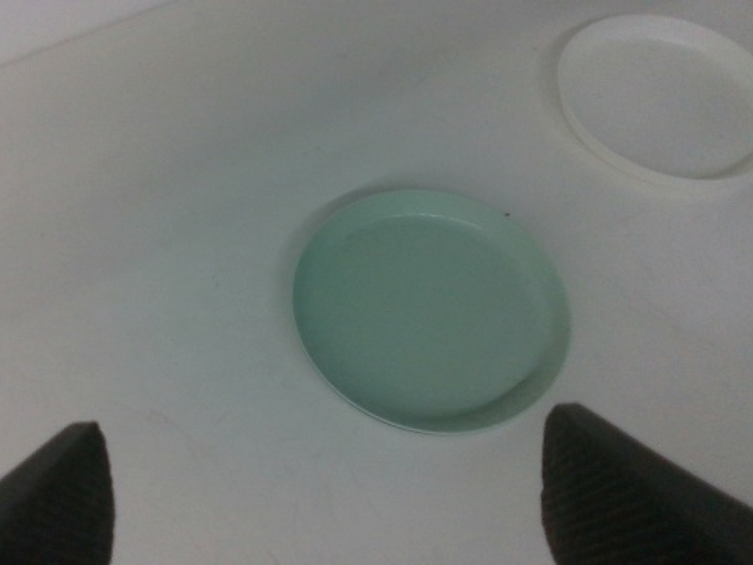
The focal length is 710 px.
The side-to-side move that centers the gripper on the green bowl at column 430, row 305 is 8 centimeters to the right.
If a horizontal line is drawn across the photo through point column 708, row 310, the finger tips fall below it.
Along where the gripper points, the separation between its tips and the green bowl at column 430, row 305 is 35 centimeters.
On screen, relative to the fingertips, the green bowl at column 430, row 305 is higher.
